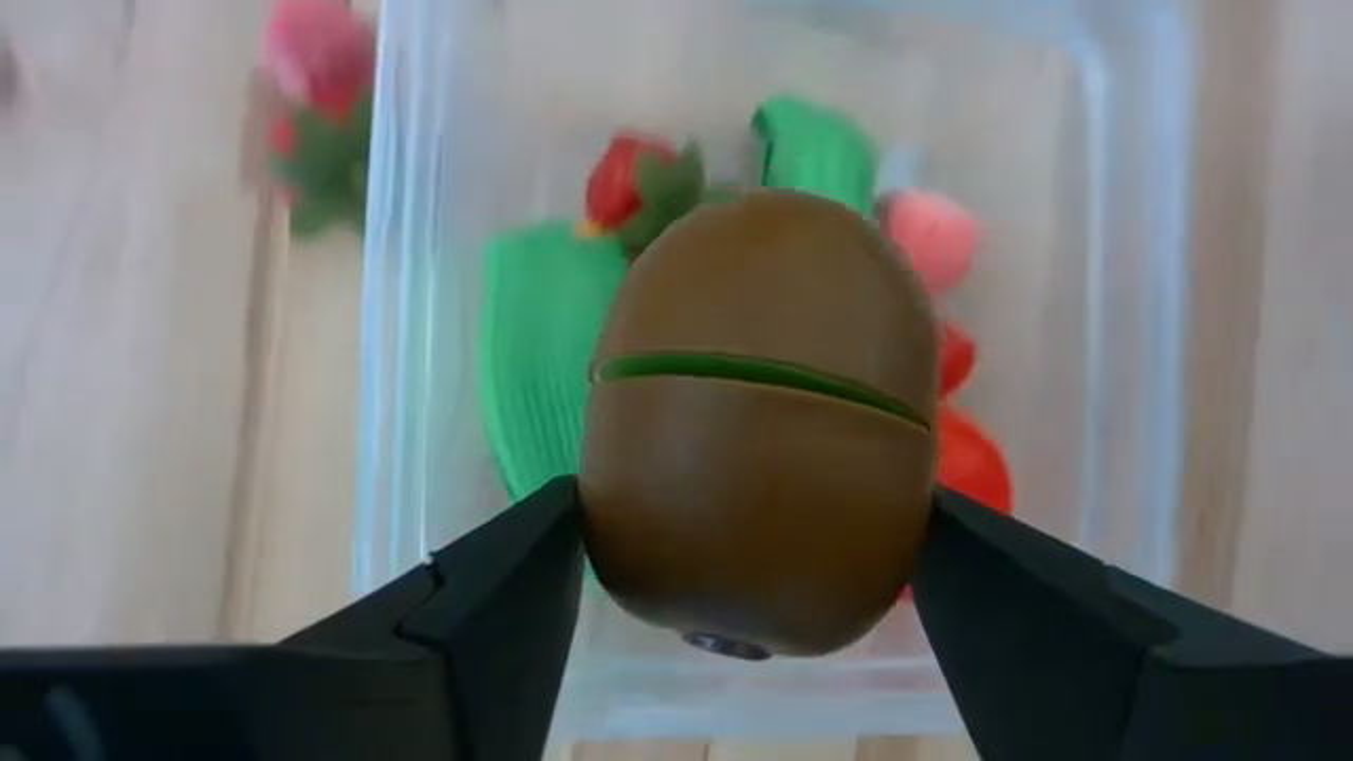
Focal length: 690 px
The estimated width of the brown egg-shaped kiwi near <757, 442> is five centimetres.
